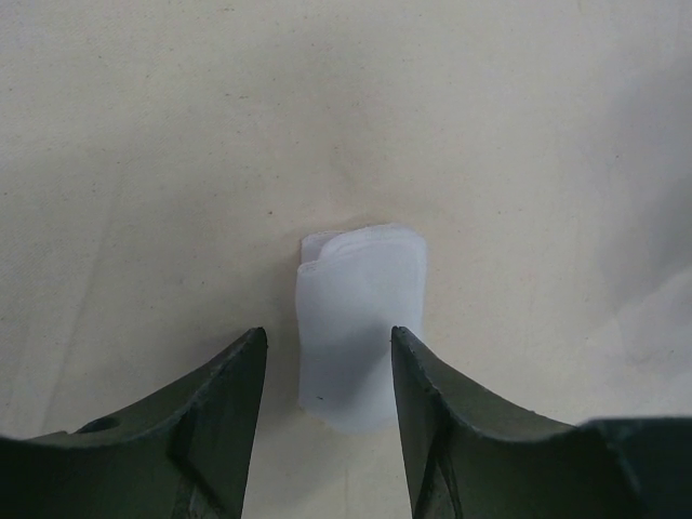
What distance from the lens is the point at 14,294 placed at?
0.389 ft

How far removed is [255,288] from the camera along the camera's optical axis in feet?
0.47

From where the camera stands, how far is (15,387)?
0.400 ft

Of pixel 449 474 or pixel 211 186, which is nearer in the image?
pixel 449 474

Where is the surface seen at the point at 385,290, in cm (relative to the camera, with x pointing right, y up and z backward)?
(1.2, -1.0, -16.0)

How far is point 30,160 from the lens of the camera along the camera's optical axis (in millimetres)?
115

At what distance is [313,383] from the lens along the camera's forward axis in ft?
0.51

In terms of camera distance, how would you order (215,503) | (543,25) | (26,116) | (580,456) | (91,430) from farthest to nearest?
(543,25)
(26,116)
(215,503)
(91,430)
(580,456)

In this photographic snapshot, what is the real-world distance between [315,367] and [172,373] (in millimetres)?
49

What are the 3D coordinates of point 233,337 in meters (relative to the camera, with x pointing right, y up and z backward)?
(-0.041, -0.026, -0.144)

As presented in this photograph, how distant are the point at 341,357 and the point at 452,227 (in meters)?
0.07

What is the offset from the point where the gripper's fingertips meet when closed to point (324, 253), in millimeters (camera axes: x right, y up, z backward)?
(-2, 28, -1)

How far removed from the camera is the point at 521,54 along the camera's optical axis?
0.17 meters

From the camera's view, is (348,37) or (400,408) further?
(348,37)

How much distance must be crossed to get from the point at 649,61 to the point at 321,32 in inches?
6.49

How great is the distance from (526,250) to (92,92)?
0.567 feet

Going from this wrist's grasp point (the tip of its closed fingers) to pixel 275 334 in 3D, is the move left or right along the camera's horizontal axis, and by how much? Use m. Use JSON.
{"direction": "left", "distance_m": 0.020}

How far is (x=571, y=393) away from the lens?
0.712 feet

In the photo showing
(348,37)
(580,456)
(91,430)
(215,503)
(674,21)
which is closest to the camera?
(580,456)

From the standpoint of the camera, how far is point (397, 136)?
156 millimetres

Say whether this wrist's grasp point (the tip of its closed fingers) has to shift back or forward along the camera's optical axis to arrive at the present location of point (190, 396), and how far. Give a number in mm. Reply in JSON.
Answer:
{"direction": "back", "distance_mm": 62}

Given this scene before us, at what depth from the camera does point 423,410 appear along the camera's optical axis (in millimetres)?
88

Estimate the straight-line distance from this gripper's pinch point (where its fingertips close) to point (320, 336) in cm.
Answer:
0.8

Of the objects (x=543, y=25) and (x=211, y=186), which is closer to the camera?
(x=211, y=186)

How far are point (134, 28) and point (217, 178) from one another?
47 mm

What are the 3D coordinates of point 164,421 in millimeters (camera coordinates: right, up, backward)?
(-32, -27, -71)
